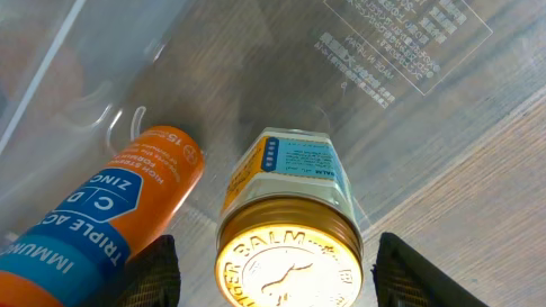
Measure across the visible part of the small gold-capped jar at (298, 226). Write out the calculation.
True span ≈ 3.5 cm
Edge pixels: (220, 226), (356, 226)
Apparent span = 356 − 220 = 136 px
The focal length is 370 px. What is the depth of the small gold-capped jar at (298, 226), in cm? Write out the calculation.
Distance = focal length × true span ÷ apparent span = 370 × 3.5 ÷ 136 = 9.5 cm
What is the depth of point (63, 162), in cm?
15.1
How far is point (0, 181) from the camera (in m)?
0.157
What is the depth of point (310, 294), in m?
0.092
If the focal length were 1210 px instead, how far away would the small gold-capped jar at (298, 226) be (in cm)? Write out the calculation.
Distance = focal length × true span ÷ apparent span = 1210 × 3.5 ÷ 136 = 31.1 cm
